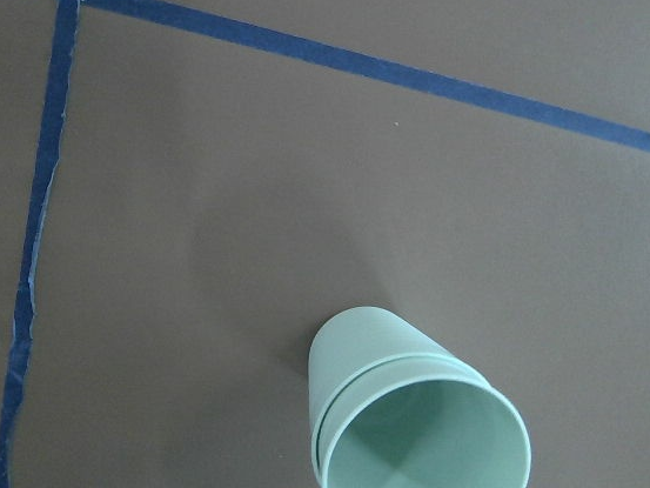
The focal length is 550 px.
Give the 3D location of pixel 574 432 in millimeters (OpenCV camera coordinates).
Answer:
(145, 109, 321)

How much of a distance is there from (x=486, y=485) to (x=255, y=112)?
189 mm

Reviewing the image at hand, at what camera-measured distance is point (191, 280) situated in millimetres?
263

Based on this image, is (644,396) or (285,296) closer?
(285,296)

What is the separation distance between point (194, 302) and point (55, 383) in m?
0.08

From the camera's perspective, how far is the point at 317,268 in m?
0.27

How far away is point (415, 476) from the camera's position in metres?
0.24

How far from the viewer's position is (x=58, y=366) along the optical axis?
0.26m

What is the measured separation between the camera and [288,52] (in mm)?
249

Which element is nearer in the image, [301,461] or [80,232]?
[80,232]

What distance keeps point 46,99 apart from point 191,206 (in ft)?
0.25

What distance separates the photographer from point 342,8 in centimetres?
24.9

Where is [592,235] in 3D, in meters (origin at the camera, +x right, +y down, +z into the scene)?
(0.144, -0.004, 0.297)

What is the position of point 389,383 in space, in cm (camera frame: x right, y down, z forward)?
(2.3, 5.0, 19.7)

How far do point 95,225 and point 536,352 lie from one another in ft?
0.79

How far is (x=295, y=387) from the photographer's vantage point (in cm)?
28.4

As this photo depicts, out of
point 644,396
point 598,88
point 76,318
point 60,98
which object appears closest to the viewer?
point 60,98

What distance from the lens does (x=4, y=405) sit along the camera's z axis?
259 millimetres

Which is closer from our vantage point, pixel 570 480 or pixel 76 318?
pixel 76 318

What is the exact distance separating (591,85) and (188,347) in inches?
9.54

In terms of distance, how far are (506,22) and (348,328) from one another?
0.17m

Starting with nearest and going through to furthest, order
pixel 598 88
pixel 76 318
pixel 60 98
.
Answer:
pixel 60 98 → pixel 76 318 → pixel 598 88

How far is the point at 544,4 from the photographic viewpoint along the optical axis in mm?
266
